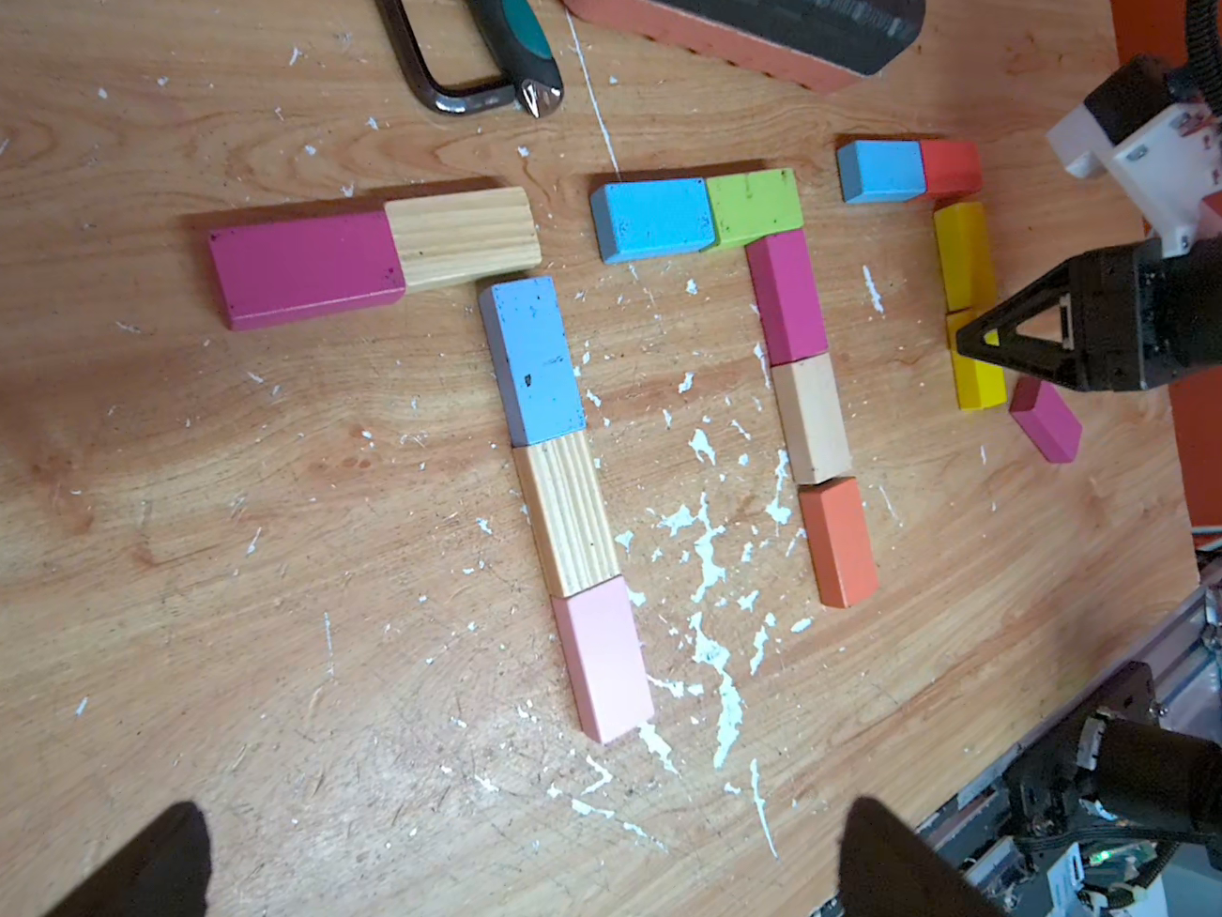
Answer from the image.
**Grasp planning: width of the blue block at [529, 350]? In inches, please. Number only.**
1.2

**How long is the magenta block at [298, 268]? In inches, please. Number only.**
2.3

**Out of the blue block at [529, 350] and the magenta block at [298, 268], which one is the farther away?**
blue block

